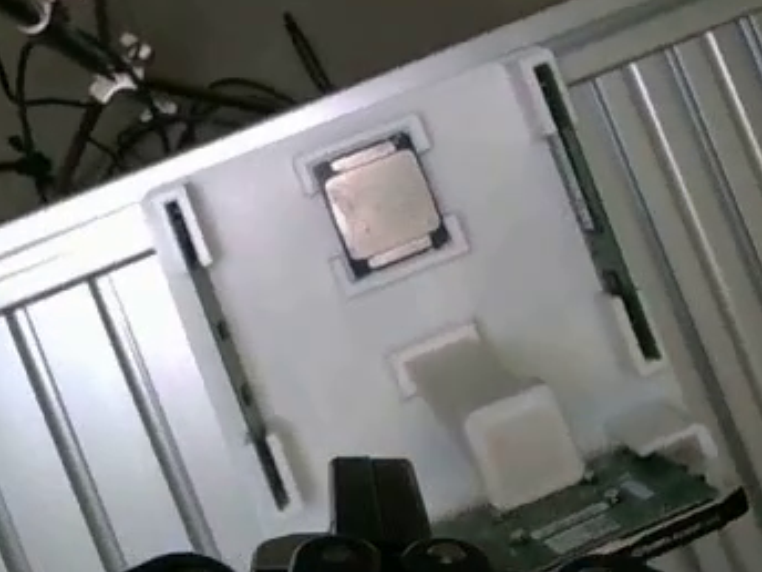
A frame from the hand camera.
> Assuming they are the same real size, which would fill more of this camera's frame, the white block located at (517, 442) or the processor chip located at (373, 202)?
The white block.
> To push the ram off the farther of the photo's left and right edges, which side of it do I poke, left or right?
Right.
> If the image centre were the origin and the x-axis pointed left, would the ram's x value be negative or positive?
Negative.
> Suppose a toss meant for the processor chip located at (373, 202) hit the white block located at (517, 442) instead. Did it go wide to the right or left of the target, as seen by the camera?
Right.
> In a coordinate system for this image where y increases upward, would the ram get a lower y value than the processor chip located at (373, 202)?
Yes.
> If you covered the left half of this photo with your hand, would most of the white block located at (517, 442) still be visible?
Yes.
